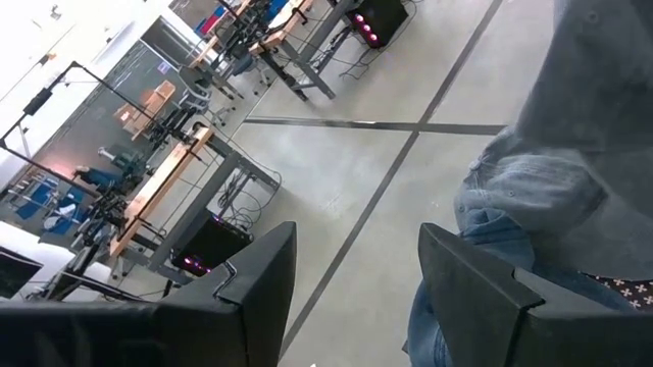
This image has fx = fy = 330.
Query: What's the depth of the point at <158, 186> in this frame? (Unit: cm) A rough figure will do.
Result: approximately 267 centimetres
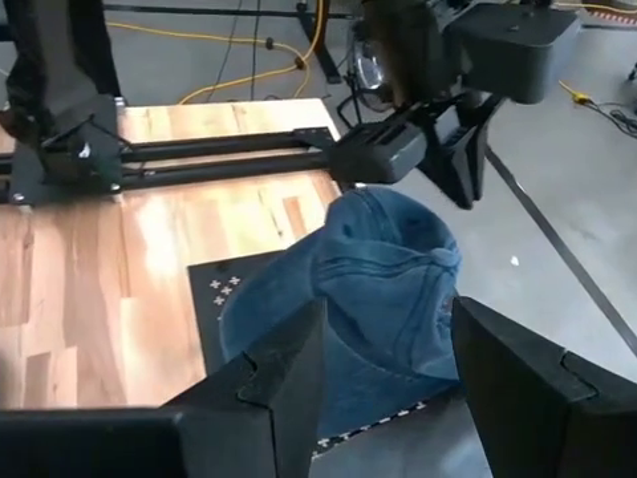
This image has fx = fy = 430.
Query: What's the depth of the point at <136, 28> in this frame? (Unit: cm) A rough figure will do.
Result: approximately 242 centimetres
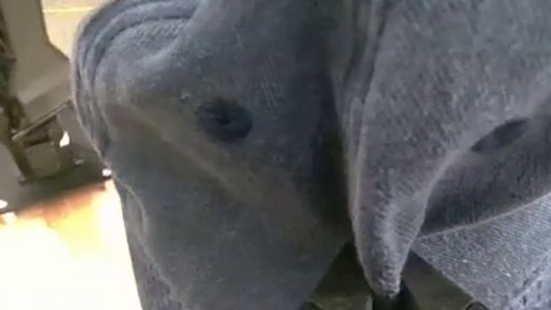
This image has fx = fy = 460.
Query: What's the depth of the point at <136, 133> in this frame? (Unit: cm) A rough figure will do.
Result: approximately 11 centimetres
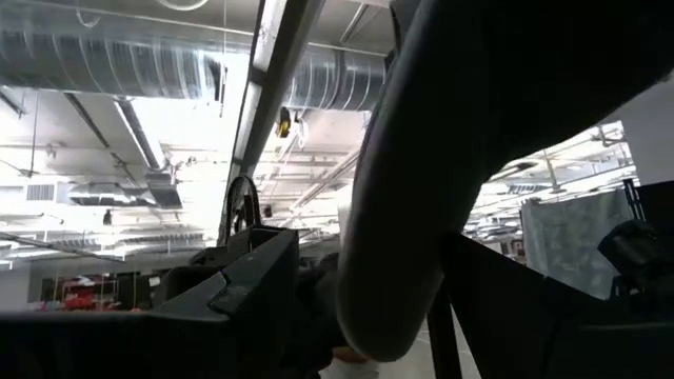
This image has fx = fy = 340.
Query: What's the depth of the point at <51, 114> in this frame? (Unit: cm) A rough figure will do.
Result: approximately 274 centimetres
